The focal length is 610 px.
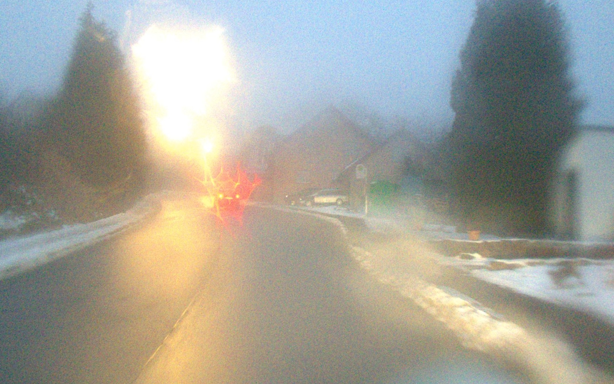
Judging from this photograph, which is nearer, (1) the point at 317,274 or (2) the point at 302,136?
(1) the point at 317,274

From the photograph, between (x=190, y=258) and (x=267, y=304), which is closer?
(x=267, y=304)

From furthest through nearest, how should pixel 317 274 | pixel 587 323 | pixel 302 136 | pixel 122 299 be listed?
pixel 302 136 > pixel 317 274 > pixel 122 299 > pixel 587 323

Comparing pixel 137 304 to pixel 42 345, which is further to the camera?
pixel 137 304

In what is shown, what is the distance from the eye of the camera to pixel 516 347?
590 cm

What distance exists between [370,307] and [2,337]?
4.54 m

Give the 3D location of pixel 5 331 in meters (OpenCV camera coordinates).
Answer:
(-3.37, 1.49, 6.85)

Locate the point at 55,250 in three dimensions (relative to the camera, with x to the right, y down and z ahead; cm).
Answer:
(-585, 130, 1432)

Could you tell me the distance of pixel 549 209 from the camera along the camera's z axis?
845 inches

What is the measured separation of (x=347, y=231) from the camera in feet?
78.1

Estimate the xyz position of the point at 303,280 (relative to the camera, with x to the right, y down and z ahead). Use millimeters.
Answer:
(-70, 1540, 11165)

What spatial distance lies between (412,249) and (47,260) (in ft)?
30.0

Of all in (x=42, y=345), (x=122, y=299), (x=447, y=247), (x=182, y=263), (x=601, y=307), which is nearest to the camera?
(x=42, y=345)

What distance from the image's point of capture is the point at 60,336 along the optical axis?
6.62 meters

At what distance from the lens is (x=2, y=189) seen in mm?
18571

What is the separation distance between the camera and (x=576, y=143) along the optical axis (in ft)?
61.8

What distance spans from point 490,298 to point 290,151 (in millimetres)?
50927

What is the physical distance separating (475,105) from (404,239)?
5.98 metres

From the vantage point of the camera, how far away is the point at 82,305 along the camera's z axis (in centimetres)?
838

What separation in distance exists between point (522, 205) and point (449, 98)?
4689mm

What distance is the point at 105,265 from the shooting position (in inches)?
511

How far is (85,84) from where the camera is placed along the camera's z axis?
3443 cm

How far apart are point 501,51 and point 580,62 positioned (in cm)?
287
